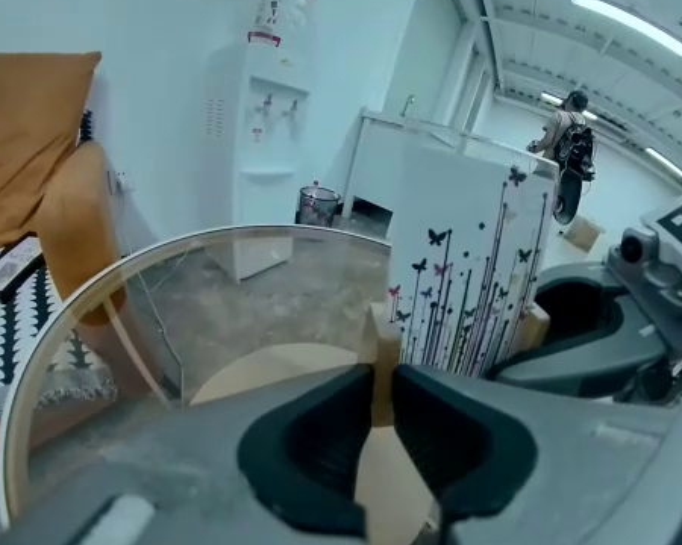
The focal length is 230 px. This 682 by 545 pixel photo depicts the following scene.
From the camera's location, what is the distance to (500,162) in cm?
8.2

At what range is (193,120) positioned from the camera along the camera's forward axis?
2.194 ft

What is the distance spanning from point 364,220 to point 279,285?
1.308 m

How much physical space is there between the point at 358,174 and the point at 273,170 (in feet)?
2.877

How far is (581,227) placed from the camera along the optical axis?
300.3cm

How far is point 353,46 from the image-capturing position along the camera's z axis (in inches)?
35.89

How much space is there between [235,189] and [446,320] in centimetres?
75.3

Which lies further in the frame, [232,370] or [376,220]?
[376,220]

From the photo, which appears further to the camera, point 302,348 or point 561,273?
point 302,348

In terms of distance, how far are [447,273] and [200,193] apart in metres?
1.004

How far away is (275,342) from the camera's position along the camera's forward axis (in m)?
0.477

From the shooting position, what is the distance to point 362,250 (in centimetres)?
43.3

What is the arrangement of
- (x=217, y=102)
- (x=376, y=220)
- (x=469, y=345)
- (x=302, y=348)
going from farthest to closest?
(x=376, y=220)
(x=217, y=102)
(x=302, y=348)
(x=469, y=345)

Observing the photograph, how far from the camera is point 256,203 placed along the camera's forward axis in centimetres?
76.3

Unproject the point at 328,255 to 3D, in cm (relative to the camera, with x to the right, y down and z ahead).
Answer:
(-2.5, -3.3, 44.1)

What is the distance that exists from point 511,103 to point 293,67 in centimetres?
535.3

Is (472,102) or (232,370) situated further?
(472,102)

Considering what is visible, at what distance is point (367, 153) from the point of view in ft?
4.501

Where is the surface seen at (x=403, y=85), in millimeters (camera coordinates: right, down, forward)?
(499, -1623, 1551)

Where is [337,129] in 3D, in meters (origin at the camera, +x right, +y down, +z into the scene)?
(-0.043, -0.840, 1.201)

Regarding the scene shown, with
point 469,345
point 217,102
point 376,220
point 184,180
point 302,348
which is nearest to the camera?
point 469,345

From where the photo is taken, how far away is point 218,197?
74.8 centimetres

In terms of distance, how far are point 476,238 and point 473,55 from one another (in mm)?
4455
